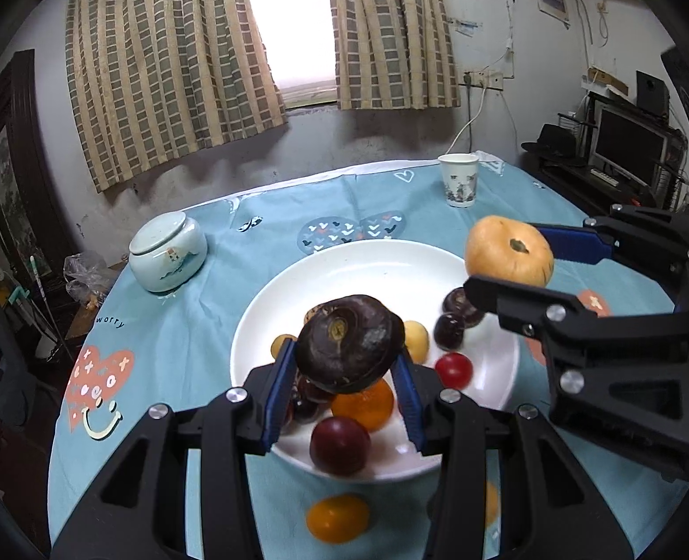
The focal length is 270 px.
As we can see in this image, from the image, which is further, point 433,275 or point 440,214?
point 440,214

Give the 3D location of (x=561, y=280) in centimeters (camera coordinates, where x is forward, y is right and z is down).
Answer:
(26.4, 27.6, 0.2)

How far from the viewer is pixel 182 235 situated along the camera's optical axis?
338 millimetres

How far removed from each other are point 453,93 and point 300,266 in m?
0.921

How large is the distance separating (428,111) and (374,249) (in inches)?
36.27

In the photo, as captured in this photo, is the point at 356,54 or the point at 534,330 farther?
the point at 356,54

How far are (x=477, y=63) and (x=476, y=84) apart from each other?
10.5cm

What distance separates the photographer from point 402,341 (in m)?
0.109

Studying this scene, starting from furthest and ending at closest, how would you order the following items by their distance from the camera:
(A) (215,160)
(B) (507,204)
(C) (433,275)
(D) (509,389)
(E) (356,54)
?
(A) (215,160) > (E) (356,54) > (B) (507,204) > (C) (433,275) > (D) (509,389)

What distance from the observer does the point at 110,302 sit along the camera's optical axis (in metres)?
0.329

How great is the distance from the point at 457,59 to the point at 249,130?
2.860 ft

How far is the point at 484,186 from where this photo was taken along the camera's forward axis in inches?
18.35

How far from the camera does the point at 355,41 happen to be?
2.085 feet

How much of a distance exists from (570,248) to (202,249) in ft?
1.420

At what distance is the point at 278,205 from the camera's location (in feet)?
1.608

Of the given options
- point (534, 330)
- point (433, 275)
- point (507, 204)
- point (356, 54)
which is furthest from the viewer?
point (356, 54)

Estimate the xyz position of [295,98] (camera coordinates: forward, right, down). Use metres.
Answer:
(0.822, -0.178, -0.663)

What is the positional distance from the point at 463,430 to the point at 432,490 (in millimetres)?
141

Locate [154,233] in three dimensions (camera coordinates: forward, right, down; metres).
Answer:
(0.322, -0.278, -0.067)

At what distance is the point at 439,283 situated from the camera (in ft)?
0.922

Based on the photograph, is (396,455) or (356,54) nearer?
(396,455)

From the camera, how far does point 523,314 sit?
0.269ft

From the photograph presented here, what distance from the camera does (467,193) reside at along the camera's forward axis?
1.332ft
